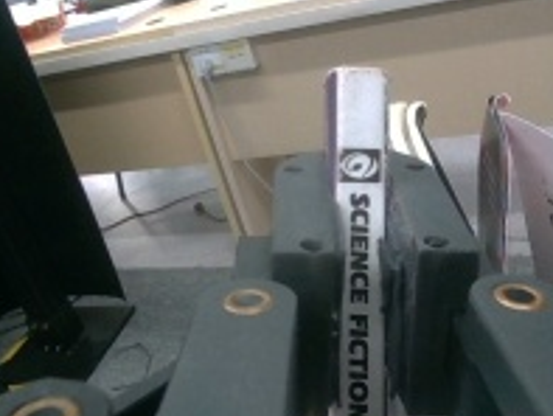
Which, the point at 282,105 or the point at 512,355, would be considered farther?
the point at 282,105

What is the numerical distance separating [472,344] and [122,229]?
2.351 m

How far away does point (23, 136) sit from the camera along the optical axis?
1442 mm

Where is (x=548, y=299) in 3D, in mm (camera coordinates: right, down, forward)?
(32, 10, 70)

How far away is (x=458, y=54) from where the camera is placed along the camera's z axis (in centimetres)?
140.5

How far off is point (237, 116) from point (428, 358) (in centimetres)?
163.0

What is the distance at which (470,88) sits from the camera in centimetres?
144.3

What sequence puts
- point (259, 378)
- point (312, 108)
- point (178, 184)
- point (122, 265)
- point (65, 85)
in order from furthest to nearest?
point (178, 184) > point (122, 265) > point (65, 85) > point (312, 108) > point (259, 378)

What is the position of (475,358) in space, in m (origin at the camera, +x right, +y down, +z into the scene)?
(0.023, 0.017, 0.070)

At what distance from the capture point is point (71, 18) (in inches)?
75.50

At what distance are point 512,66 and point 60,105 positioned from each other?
127.9 centimetres

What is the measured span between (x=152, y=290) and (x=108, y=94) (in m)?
0.610

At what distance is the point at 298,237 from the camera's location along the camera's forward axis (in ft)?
0.262

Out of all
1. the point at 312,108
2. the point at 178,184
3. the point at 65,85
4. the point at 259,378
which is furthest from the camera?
the point at 178,184

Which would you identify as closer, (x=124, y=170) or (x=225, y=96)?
(x=225, y=96)

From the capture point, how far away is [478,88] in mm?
1438

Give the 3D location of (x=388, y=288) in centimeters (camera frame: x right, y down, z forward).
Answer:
(1.6, 1.1, 8.8)

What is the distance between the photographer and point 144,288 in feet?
6.340

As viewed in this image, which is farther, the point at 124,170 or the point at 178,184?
the point at 178,184

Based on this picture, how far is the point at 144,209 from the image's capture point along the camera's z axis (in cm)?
242.6

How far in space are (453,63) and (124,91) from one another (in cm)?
90.9

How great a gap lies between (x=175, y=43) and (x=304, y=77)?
0.352 metres

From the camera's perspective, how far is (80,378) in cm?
160.0
